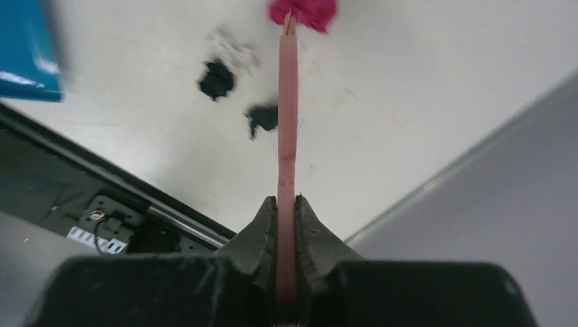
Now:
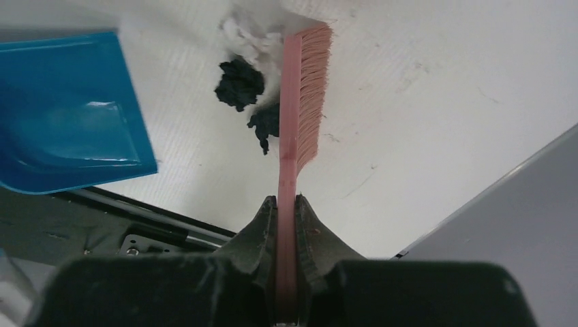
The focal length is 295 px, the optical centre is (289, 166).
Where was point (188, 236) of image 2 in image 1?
[151, 207]
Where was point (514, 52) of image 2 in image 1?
[414, 91]
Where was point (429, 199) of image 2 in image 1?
[356, 201]
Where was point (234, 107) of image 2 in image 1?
[208, 97]
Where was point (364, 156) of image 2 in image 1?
[306, 154]
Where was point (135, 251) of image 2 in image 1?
[102, 213]
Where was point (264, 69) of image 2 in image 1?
[237, 73]
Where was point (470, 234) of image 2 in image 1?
[390, 240]
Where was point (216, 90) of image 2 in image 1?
[196, 81]
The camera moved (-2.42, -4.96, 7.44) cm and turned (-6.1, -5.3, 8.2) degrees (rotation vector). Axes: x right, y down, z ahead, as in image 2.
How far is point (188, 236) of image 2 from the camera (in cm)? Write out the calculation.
Match in image 1: (151, 207)
Lens distortion: small
Without the rotation = (151, 207) rotated by (6.1, 5.3, -8.2) degrees = (189, 191)
Shift in y = 191 − 236 = -45 px
Pixels from centre = 191 − 166 = 25 px
Depth = (focal length × move down − pixels from centre × move ahead) ÷ shift = (295 × (-4.96) − 25 × 7.44) ÷ (-45) = (-1463.2 − 186) ÷ (-45) = -1649.2 ÷ (-45) = 36.6 cm
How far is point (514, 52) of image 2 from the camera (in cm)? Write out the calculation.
Match in image 1: (414, 91)
Lens distortion: small
Without the rotation = (414, 91) rotated by (6.1, 5.3, -8.2) degrees = (438, 31)
Shift in x = 438 − 514 = -76 px
Pixels from centre = 438 − 289 = 149 px
Depth = (focal length × move right − pixels from centre × move ahead) ÷ shift = (295 × (-2.42) − 149 × 7.44) ÷ (-76) = (-713.9 − 1108.56) ÷ (-76) = -1822.46 ÷ (-76) = 24.0 cm
